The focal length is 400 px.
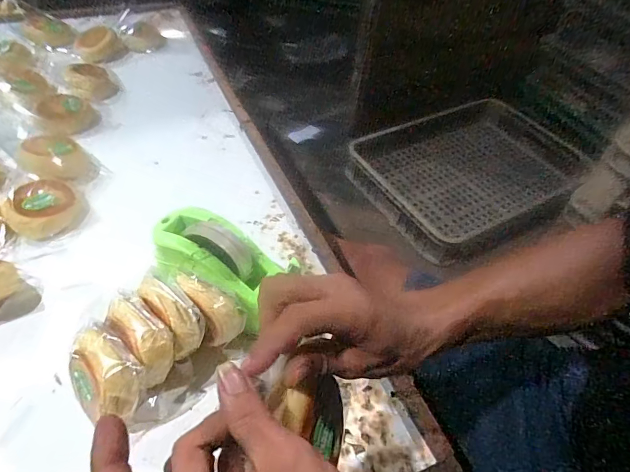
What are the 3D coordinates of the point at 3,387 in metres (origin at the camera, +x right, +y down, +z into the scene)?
(-0.321, 0.156, 0.413)

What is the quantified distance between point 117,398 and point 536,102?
1270mm

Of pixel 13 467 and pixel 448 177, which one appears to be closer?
pixel 13 467

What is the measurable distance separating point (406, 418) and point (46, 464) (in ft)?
1.173

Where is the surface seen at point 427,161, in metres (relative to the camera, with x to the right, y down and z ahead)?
(0.333, -0.219, 1.184)

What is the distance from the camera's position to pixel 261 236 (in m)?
0.597

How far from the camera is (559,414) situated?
1.323 ft

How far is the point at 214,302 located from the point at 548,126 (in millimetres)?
1148

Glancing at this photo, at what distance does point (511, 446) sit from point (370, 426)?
0.461 feet

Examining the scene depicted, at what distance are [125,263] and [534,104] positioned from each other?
117.6 centimetres

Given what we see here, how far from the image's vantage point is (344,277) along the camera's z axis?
0.868ft

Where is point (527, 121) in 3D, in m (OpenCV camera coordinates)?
(0.634, -0.343, 1.197)

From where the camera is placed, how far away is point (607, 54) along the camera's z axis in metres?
0.996

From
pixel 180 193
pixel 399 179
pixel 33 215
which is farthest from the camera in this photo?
pixel 399 179

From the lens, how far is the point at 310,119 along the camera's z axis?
1384 millimetres

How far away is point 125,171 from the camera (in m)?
0.668

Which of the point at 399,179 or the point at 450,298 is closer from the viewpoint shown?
the point at 450,298

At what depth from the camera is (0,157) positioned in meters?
0.646

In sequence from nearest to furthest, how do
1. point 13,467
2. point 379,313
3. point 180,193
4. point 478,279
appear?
point 379,313
point 478,279
point 13,467
point 180,193

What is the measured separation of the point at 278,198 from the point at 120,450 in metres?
0.488

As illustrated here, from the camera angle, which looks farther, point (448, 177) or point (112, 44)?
point (448, 177)

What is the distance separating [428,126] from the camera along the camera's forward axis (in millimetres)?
1239

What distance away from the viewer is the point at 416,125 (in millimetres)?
1206
